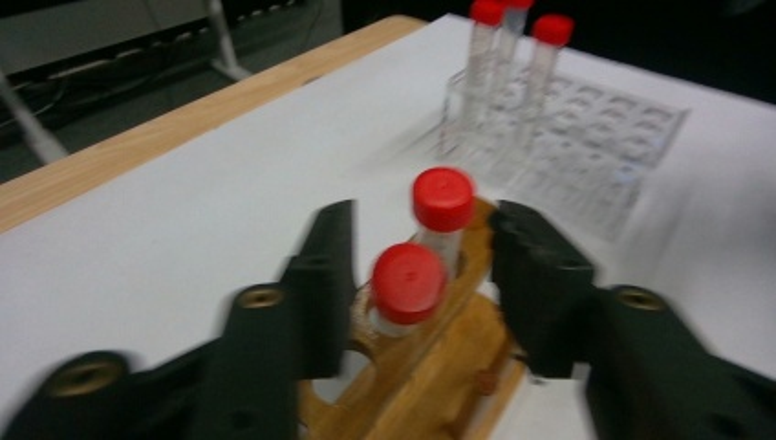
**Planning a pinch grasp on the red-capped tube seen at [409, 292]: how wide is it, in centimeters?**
Maybe 1.9 centimeters.

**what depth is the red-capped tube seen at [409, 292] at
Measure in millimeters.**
The red-capped tube seen at [409, 292] sits about 104 millimeters away.

